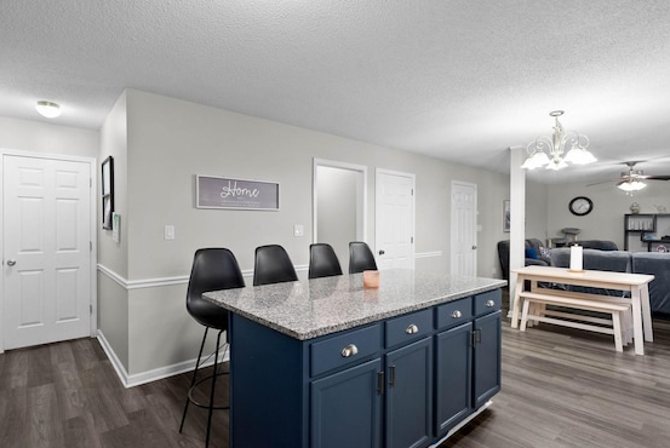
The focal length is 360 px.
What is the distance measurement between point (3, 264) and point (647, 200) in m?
11.8

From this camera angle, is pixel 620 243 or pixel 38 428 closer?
pixel 38 428

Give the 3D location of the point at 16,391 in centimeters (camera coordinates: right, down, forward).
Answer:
(-248, 131, 268)

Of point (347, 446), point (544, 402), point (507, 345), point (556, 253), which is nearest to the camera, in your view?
point (347, 446)

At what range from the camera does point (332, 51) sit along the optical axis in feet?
7.76

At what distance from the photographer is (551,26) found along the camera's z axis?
211 centimetres

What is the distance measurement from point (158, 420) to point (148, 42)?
2.43 m

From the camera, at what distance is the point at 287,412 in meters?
1.44

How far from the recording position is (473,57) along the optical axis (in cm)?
250

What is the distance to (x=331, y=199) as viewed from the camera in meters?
5.65

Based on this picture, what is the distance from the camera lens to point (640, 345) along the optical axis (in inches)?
147

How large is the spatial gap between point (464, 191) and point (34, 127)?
6.31 m

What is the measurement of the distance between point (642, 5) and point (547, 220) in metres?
9.07

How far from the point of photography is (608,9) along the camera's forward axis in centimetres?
196

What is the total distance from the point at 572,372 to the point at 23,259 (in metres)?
5.39

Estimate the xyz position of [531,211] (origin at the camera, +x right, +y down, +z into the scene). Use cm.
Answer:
(484, -31, 923)

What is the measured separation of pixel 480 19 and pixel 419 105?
4.65 ft

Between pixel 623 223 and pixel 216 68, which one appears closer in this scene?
pixel 216 68

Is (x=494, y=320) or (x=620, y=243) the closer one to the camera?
(x=494, y=320)

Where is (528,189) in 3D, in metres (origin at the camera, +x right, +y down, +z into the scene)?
(4.71, -0.84, 9.10)

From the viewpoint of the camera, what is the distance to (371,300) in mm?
1905

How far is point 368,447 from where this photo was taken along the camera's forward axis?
5.33ft

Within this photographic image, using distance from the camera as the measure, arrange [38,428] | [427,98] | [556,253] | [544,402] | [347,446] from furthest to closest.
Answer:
1. [556,253]
2. [427,98]
3. [544,402]
4. [38,428]
5. [347,446]
